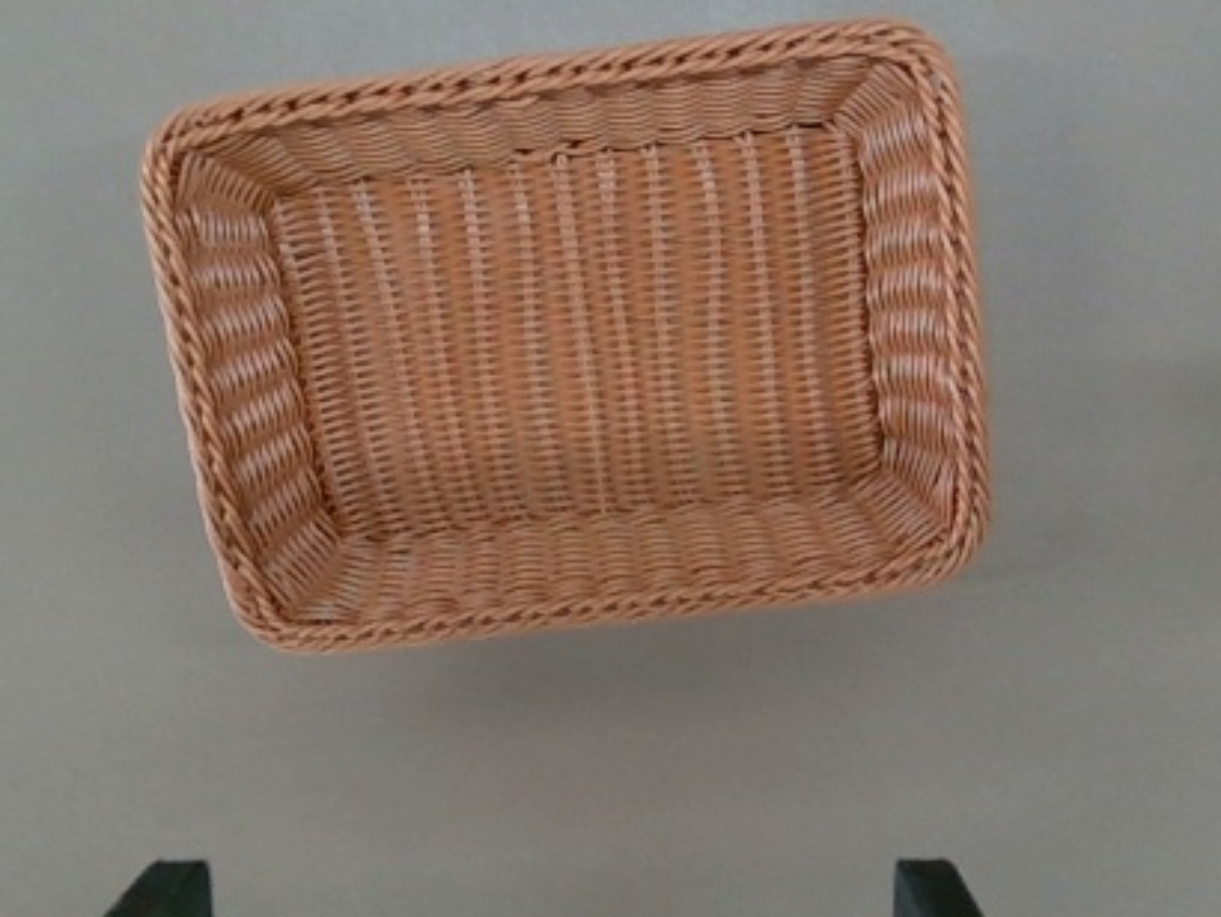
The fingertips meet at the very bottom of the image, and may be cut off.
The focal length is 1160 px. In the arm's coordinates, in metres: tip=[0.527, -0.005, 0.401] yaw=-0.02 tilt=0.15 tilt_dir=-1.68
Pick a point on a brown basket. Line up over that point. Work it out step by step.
Brown basket: at (597, 334)
Going straight down, the gripper lands at: (617, 386)
Offset right in the image: about -0.009 m
Offset up in the image: about 0.025 m
Image right, in the arm's axes = (cos(yaw), sin(yaw)) = (cos(-0.02), sin(-0.02)) = (1.000, -0.020)
Image up, in the arm's axes = (-sin(yaw), cos(yaw)) = (0.020, 1.000)
Move = offset right * image right + offset up * image up = -0.009 * (1.000, -0.020) + 0.025 * (0.020, 1.000) = (-0.008, 0.025) m
Target = tip + move = (0.527, -0.005) + (-0.008, 0.025) = (0.519, 0.020) m
Length of the move = sqrt((-0.008)^2 + 0.025^2) = 0.026 m
Lined up before moving (within 0.02 m)? 0.026 >= 0.02, so no
